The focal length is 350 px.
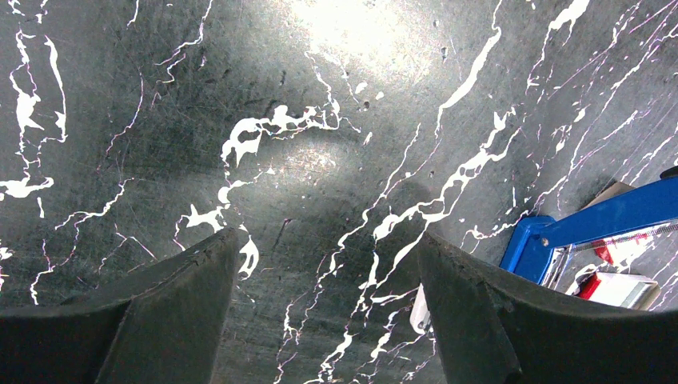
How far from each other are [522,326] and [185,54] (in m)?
0.159

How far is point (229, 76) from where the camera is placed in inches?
6.31

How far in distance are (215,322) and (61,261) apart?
11.9 cm

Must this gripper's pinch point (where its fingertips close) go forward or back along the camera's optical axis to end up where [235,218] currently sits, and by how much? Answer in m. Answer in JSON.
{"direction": "forward", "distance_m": 0.046}

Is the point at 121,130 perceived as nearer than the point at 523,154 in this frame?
Yes

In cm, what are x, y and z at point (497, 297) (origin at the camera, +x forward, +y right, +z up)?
(7.9, 3.8, -2.3)

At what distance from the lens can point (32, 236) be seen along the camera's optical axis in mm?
172

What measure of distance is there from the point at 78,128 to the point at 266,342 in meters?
0.178

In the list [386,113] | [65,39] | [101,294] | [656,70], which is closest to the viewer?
[101,294]

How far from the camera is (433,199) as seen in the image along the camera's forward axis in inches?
8.86

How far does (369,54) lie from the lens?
0.172 metres

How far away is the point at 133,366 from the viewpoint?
7.2 centimetres

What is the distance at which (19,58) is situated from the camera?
138 mm

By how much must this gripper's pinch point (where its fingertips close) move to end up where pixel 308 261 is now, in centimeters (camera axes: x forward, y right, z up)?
(7.3, -1.3, -2.5)

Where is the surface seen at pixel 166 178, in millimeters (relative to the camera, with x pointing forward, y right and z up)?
(175, -85, 8)

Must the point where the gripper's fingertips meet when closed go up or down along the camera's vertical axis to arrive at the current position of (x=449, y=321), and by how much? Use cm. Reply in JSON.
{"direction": "down", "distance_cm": 2.2}

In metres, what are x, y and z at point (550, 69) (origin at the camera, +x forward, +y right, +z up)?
(0.202, 0.128, 0.074)

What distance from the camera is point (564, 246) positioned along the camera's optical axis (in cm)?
23.0

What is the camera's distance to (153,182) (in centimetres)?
17.4

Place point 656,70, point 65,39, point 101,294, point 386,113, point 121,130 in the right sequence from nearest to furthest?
point 101,294
point 65,39
point 121,130
point 386,113
point 656,70

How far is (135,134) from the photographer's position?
162mm

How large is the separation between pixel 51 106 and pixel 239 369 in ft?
0.673

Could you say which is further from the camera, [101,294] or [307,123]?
[307,123]

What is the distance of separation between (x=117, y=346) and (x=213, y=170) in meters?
0.122

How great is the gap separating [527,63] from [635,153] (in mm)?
134

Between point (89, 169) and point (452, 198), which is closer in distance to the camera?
point (89, 169)

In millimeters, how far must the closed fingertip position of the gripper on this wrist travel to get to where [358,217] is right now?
70
